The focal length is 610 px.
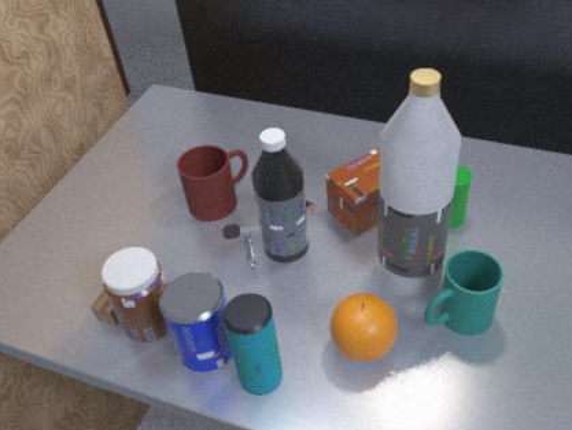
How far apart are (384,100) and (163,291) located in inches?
27.43

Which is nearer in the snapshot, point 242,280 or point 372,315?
point 372,315

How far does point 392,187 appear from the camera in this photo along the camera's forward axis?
2.227 feet

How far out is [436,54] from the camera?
3.617ft

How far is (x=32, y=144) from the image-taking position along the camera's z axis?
3.523ft

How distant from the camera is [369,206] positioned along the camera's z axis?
0.856 metres

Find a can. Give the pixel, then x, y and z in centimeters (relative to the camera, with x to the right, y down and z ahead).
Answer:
(196,320), at (-9.8, 11.6, 67.3)

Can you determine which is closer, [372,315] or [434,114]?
[434,114]

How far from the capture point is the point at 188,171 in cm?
93.3

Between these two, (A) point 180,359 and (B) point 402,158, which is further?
(A) point 180,359

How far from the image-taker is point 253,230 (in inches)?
35.71

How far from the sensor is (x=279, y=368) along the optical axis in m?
0.707

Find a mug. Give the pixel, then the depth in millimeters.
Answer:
(210, 190), 886 millimeters

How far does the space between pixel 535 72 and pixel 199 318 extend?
75.2 cm

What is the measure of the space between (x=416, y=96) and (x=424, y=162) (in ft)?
0.230

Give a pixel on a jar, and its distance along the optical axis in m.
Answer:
(136, 293), 0.719 m

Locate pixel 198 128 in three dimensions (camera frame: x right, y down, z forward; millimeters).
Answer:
(-159, -157, 1101)

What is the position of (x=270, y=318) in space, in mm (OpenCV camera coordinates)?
(-16, 108, 639)

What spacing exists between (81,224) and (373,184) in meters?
0.455

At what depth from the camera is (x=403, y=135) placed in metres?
0.634
